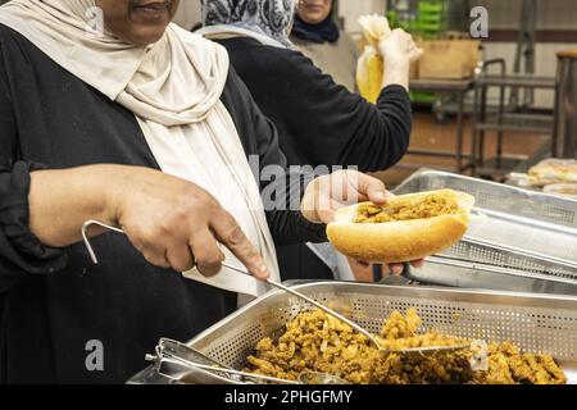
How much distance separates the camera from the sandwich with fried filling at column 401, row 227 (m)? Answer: 1.24 m
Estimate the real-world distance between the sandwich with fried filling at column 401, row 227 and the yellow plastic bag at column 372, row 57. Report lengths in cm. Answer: 76 cm
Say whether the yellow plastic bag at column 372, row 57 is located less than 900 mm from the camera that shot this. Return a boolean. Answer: false
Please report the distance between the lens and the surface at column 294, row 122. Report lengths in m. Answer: 1.72 m
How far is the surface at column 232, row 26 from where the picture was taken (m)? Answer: 1.66 m
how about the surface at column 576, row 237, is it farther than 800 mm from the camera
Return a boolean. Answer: true
